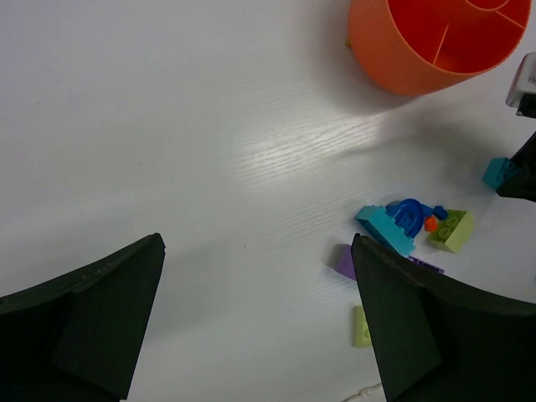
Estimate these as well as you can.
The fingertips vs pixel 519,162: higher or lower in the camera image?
Lower
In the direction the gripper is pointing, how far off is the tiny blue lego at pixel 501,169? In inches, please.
8in
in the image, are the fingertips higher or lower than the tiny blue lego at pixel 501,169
Lower
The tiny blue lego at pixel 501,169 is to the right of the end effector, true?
Yes
